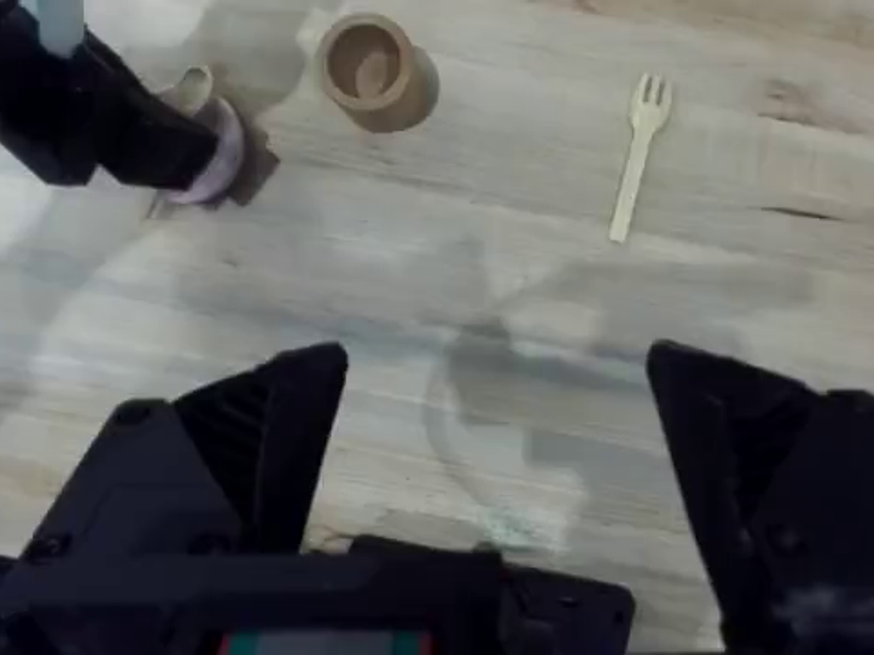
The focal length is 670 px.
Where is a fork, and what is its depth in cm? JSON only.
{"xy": [652, 93], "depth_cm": 44.2}
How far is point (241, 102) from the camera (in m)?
0.45
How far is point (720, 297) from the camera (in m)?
0.45
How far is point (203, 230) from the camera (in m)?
0.46
